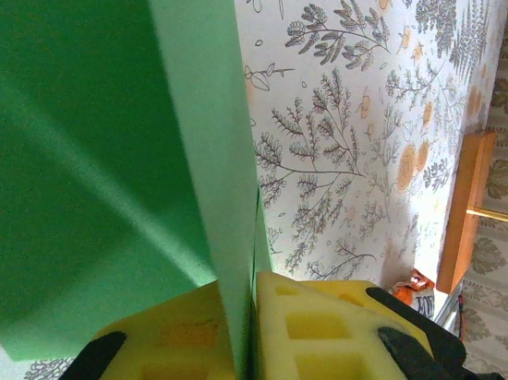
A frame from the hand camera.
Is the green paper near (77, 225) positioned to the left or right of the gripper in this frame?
Left
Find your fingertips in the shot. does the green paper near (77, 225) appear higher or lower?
Higher
